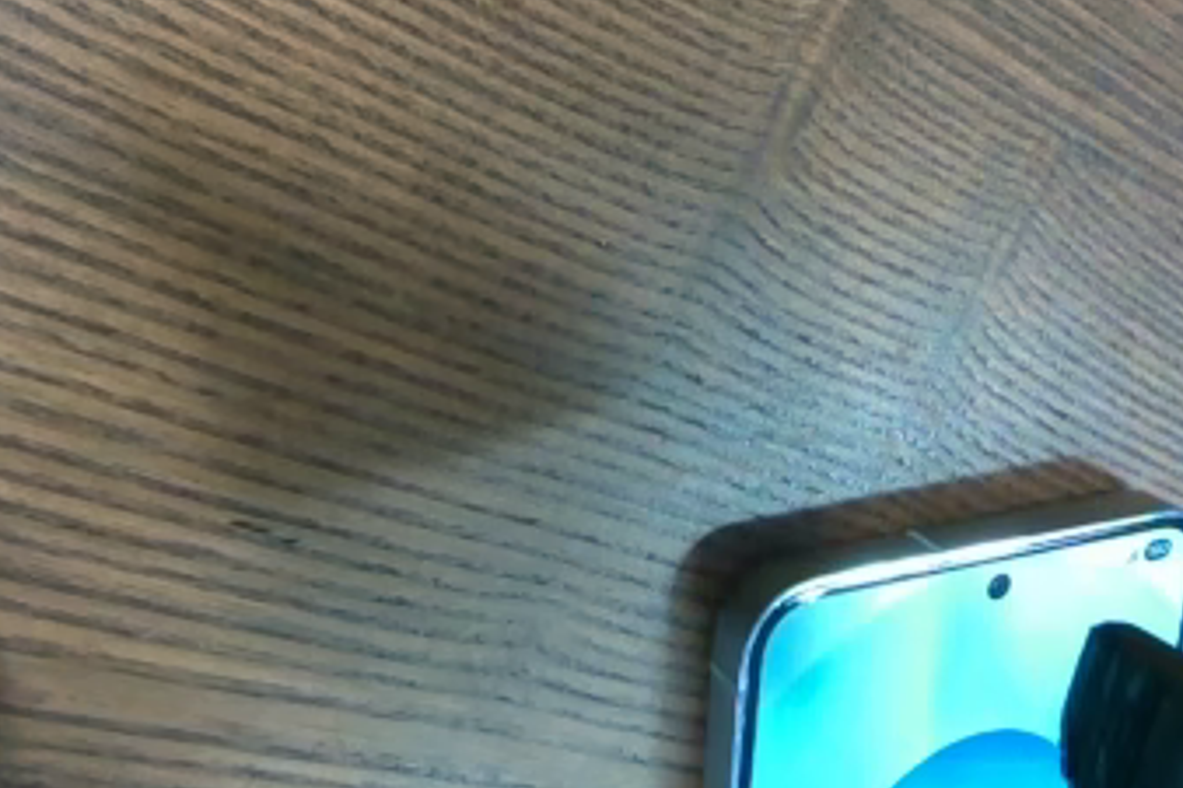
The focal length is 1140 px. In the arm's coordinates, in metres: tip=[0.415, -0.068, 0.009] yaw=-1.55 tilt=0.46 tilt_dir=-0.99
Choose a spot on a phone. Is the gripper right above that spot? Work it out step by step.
Phone: pixel (897, 646)
Spot straight below the gripper: (443, 563)
Gap right in the image ≈ 0.052 m
Gap up in the image ≈ -0.016 m
Image right, in the arm's axes = (cos(yaw), sin(yaw)) = (cos(-1.55), sin(-1.55)) = (0.021, -1.000)
Image up, in the arm's axes = (-sin(yaw), cos(yaw)) = (1.000, 0.021)
Move = gap right × image right + gap up × image up = 0.052 × (0.021, -1.000) + (-0.016) × (1.000, 0.021) = (-0.015, -0.052) m
New position = tip + move = (0.415, -0.068) + (-0.015, -0.052) = (0.400, -0.120) m
Distance to move = √((-0.015)² + (-0.052)²) = 0.054 m
Lined up (within 0.02 m)? 0.054 ≥ 0.02, so no
